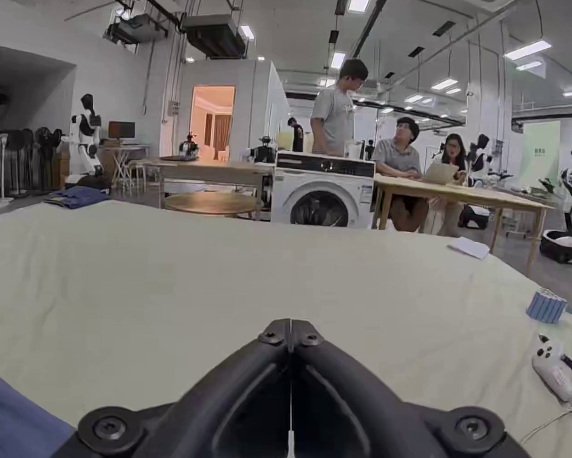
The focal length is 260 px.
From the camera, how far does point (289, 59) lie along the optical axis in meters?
7.231

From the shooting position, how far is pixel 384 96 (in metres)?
7.629

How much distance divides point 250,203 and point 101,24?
570.7 centimetres

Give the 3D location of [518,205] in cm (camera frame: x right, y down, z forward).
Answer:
(171.2, -13.0, 141.2)

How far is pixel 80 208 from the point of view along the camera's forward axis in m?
0.875

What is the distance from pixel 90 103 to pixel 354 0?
14.028 ft

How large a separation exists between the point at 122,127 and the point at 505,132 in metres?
8.878

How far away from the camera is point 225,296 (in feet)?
1.608

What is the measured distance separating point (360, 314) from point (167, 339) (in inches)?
13.45

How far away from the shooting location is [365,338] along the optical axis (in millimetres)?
401

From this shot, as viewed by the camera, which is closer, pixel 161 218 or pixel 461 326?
pixel 461 326

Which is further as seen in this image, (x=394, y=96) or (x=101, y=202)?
(x=394, y=96)

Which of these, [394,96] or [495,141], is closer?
[495,141]

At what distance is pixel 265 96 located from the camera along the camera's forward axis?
5.773 meters

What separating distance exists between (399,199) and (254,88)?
16.867ft

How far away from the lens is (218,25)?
400.5cm

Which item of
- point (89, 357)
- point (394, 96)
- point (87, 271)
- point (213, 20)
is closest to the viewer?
point (89, 357)

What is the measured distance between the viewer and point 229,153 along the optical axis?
6.215m

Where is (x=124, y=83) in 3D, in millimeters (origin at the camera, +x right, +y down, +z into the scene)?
(-3641, -3144, 4499)

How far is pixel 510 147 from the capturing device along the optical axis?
15.136 feet

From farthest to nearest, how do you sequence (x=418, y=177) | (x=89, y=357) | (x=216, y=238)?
1. (x=418, y=177)
2. (x=216, y=238)
3. (x=89, y=357)

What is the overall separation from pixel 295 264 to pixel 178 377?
0.428 meters

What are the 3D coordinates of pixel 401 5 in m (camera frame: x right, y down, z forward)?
(2.890, -5.511, 4.453)
